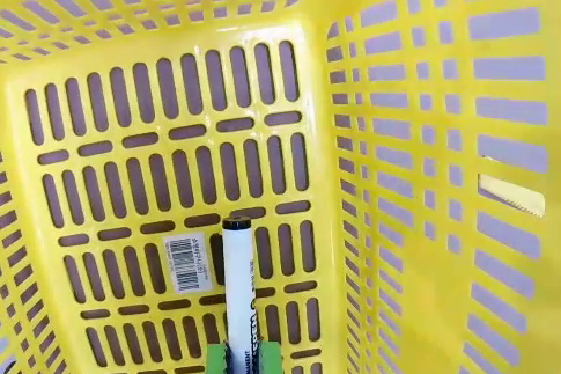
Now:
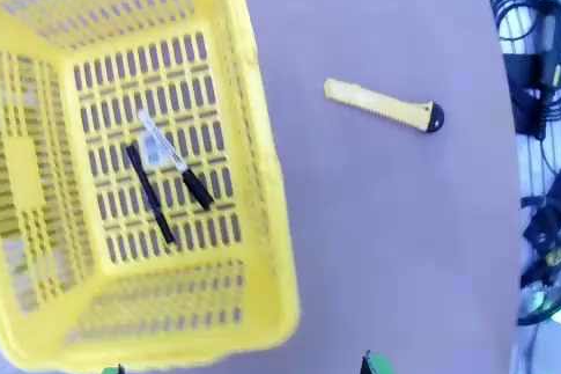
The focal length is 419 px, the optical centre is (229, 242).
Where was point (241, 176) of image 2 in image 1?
[339, 314]
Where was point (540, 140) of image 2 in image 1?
out of view
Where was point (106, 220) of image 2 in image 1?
[105, 367]
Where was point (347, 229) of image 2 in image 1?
hidden
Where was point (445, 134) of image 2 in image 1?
out of view
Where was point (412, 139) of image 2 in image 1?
hidden
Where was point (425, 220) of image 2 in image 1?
hidden
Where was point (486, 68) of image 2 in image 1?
out of view
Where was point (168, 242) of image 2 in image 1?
out of view
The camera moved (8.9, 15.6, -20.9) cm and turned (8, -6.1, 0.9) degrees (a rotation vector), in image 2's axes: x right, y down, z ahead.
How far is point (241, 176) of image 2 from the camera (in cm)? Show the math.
In image 1: (339, 314)
Lens distortion: small
With the camera's turn undone = (339, 314) rotated by (-8, 6.1, -0.9) degrees = (395, 378)
Disparity in y = 378 - 176 = 202 px
Pixels from centre = 378 - 242 = 136 px
Depth = (focal length × move down - pixels from centre × move ahead) / disparity = (419 × 15.6 - 136 × (-20.9)) / 202 = (6536.4 - (-2842.4)) / 202 = 9378.8 / 202 = 46.4 cm
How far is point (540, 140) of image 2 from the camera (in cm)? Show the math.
In image 1: out of view, so can't triangulate
Estimated depth ≈ 54.9 cm
